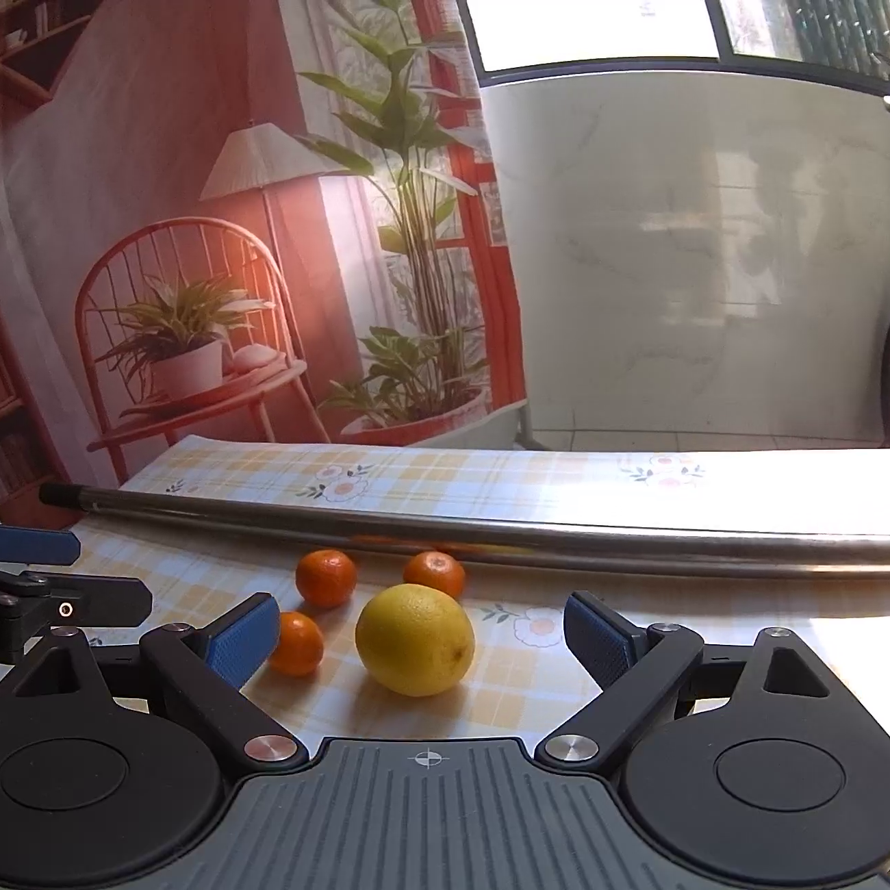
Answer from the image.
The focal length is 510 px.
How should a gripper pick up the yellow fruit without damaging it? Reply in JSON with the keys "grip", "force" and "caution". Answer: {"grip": "close both fingers evenly around the middle of the fruit", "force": "gentle but firm", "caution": "it is round and may roll, so center it between the fingers before closing"}
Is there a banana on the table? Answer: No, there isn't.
Width of the big lemon near (415, 639) please. Answer: 0.059 m.
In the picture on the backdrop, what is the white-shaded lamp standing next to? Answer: A red chair with a potted plant on it.
